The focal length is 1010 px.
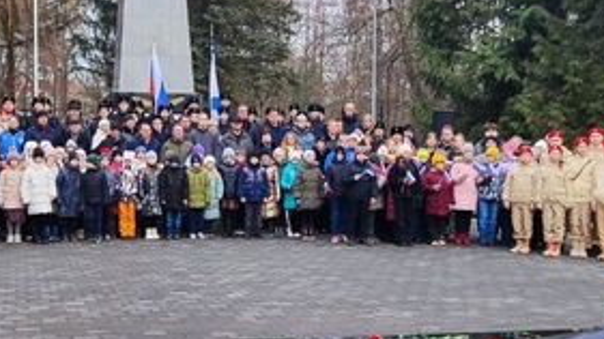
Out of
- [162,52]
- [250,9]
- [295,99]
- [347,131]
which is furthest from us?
[295,99]

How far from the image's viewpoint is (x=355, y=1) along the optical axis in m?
43.1

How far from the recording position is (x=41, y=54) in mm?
37345

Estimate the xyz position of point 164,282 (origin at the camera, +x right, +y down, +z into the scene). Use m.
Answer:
(-1.60, 1.31, 11.66)

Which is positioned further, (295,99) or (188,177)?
(295,99)

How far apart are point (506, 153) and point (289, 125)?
16.0 ft

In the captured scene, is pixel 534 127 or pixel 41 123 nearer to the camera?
pixel 41 123

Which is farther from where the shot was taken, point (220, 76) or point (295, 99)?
point (295, 99)

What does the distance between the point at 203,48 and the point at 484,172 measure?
842 inches

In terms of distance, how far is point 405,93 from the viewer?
155 ft

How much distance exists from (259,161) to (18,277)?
6571 millimetres

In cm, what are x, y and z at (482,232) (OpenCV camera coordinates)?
(301, 107, 1728)

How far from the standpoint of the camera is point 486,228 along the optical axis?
17209mm

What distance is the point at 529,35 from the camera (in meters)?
28.2

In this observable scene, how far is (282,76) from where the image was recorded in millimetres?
37986

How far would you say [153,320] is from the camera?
902 centimetres

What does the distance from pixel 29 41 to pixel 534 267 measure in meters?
25.5

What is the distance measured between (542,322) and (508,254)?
663 centimetres

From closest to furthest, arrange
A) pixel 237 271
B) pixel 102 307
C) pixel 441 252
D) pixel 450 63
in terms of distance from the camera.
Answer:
pixel 102 307 < pixel 237 271 < pixel 441 252 < pixel 450 63

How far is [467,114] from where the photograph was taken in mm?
29562

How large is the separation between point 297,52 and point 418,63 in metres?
22.7

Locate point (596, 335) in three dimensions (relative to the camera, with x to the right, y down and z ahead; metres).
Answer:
(1.43, 0.82, 5.05)

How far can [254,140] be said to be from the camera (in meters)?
19.6
